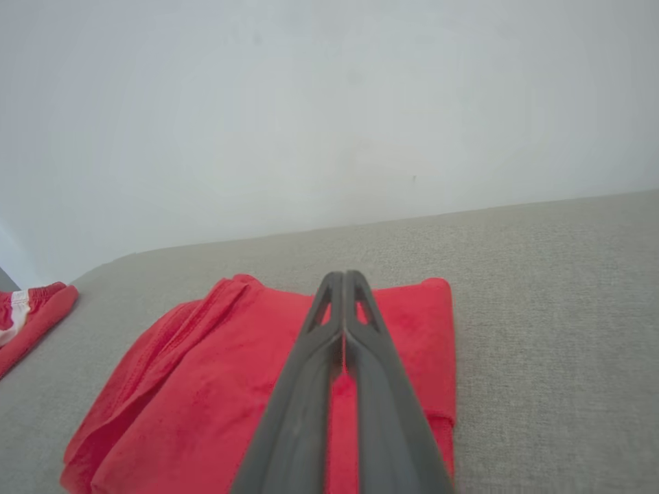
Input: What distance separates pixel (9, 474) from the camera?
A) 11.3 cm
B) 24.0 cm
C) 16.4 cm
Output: B) 24.0 cm
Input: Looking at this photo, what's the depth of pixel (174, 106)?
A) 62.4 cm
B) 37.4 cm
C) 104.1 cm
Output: A) 62.4 cm
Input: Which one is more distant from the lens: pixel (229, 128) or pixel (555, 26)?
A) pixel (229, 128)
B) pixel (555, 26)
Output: A) pixel (229, 128)
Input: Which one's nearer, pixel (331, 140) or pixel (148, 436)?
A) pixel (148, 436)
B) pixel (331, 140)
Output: A) pixel (148, 436)
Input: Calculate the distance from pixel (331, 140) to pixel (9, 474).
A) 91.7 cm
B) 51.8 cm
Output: B) 51.8 cm
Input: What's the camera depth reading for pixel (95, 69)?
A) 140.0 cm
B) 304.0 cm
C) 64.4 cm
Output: C) 64.4 cm
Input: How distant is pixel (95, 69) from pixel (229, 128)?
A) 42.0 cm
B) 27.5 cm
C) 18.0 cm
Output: B) 27.5 cm
